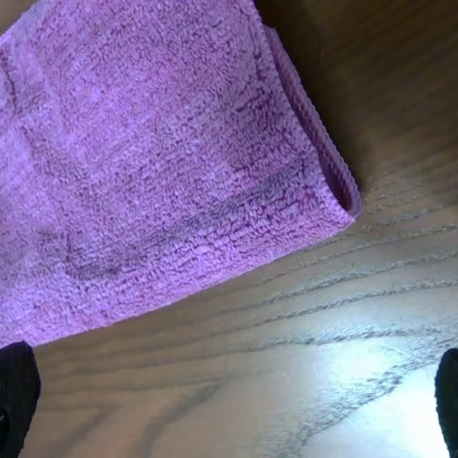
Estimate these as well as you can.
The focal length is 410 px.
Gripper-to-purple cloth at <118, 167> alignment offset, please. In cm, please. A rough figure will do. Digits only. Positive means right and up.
(-5, +2)
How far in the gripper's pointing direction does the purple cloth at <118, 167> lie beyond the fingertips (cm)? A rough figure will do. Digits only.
11
